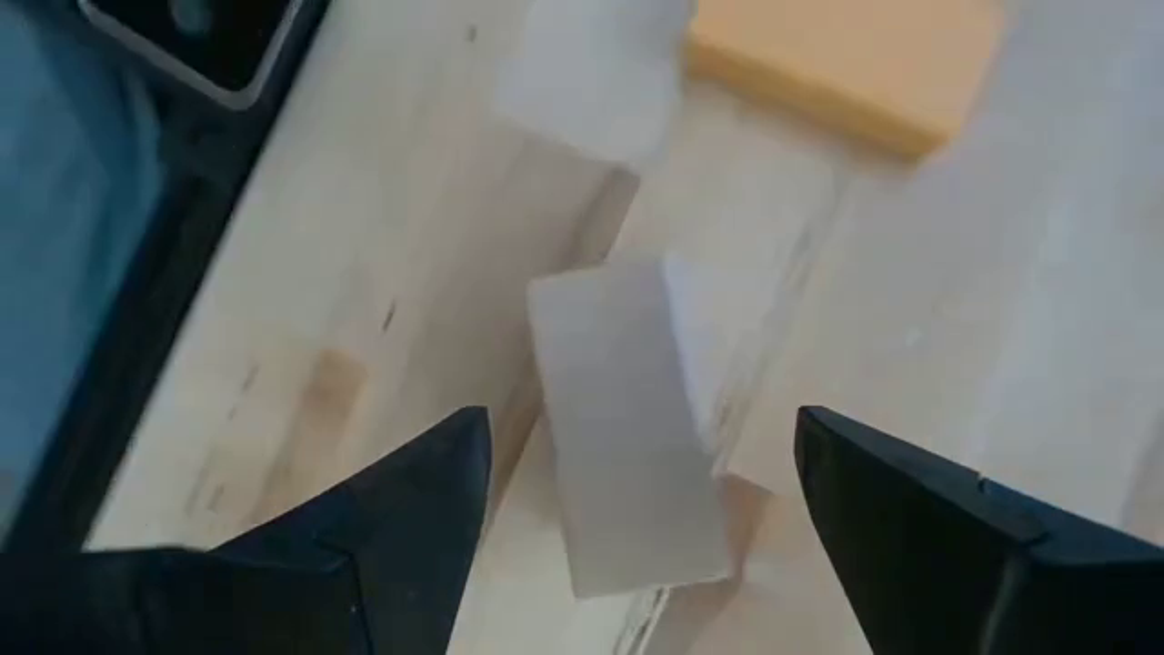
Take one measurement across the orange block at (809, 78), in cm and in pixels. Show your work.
True size ≈ 5.9 cm
Edge pixels: (701, 78), (983, 78)
Size in the image = 983 - 701 = 282 px
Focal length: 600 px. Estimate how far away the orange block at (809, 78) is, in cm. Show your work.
Distance = focal length × true size / size in the image = 600 × 5.9 / 282 = 12.6 cm
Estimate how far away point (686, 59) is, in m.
0.140
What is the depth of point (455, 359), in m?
0.146
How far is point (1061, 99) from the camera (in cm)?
13.3
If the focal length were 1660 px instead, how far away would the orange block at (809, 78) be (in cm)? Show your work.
Distance = focal length × true size / size in the image = 1660 × 5.9 / 282 = 34.7 cm
